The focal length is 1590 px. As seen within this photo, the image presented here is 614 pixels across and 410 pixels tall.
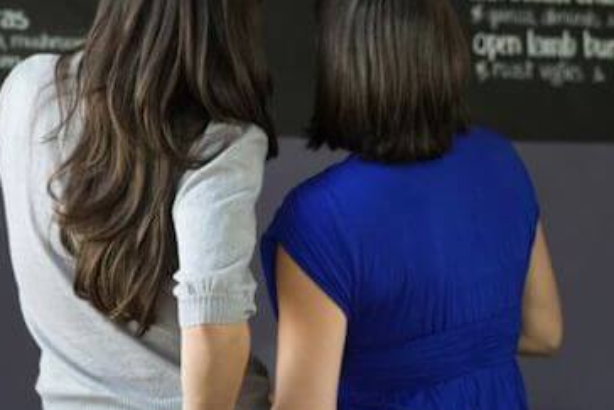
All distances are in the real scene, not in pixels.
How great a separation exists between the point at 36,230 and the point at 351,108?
0.42m

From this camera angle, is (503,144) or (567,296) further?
(567,296)

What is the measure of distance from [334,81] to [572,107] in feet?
8.51

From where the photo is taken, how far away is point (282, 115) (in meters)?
4.15

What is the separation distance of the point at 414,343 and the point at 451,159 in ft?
0.73

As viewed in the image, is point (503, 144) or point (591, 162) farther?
point (591, 162)

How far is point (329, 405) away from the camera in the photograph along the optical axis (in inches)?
71.7

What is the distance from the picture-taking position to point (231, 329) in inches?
73.3

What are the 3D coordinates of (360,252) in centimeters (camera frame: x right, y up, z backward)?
(6, -5, -182)

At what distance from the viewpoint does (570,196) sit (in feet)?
14.3

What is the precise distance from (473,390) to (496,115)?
2.50 meters

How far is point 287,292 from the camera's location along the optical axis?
1837mm

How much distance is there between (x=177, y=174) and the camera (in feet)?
6.15

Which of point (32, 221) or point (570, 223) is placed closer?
point (32, 221)

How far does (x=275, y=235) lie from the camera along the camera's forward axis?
1854 mm

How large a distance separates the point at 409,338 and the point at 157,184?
0.34 meters

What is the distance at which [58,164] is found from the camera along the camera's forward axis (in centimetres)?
194

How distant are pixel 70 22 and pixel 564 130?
138 centimetres

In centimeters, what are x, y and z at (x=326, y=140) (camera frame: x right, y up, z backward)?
(2, 8, -191)

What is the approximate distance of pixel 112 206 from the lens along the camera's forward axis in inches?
74.1

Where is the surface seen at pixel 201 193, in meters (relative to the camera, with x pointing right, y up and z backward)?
(-0.12, 0.01, -1.85)
